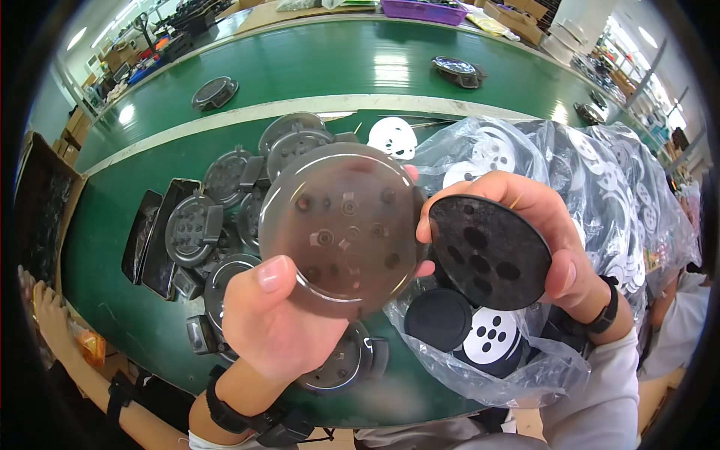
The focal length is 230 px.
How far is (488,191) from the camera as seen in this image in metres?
0.097

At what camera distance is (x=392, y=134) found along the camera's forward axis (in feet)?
0.917

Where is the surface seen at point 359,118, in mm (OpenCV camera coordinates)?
(-10, -143, 299)

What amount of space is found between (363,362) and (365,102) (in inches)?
13.06

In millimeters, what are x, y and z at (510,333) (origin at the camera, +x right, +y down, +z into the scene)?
(143, 112, 179)

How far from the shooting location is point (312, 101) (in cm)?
31.2

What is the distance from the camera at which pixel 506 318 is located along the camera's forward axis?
0.601ft

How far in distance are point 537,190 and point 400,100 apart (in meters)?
0.278

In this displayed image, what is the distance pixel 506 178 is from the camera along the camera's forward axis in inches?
3.89

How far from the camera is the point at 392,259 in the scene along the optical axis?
0.415 feet

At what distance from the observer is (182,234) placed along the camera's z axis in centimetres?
21.6

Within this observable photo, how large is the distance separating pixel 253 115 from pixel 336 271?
1.037ft

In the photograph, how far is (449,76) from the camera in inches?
14.10

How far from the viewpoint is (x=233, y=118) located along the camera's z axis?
30.6cm

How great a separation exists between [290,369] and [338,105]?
324 millimetres

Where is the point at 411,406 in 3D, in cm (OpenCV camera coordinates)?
(4.5, 18.8, 17.6)
